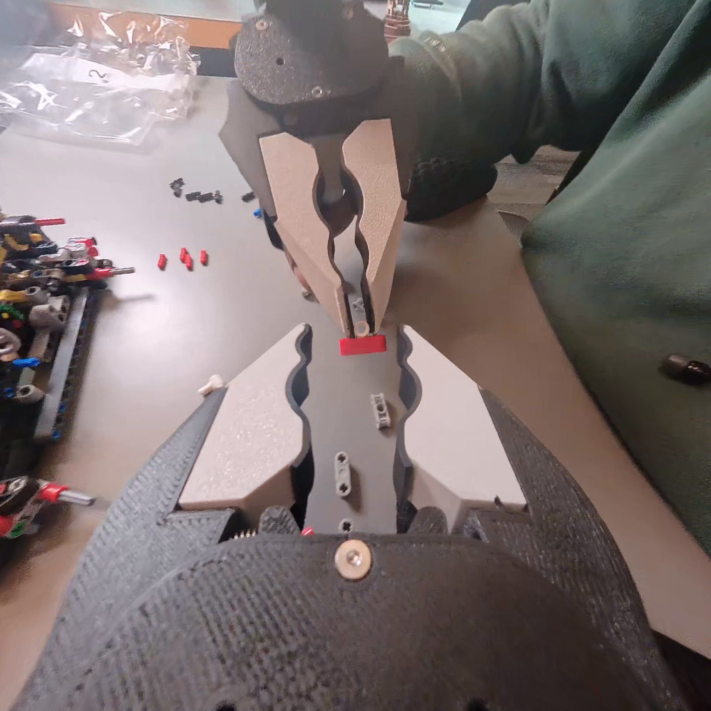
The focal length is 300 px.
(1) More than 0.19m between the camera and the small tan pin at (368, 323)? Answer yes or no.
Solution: No
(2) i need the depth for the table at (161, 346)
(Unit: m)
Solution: 0.212m
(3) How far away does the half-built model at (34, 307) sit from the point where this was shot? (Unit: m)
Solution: 0.186m
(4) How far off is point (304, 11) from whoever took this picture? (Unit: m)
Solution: 0.140m
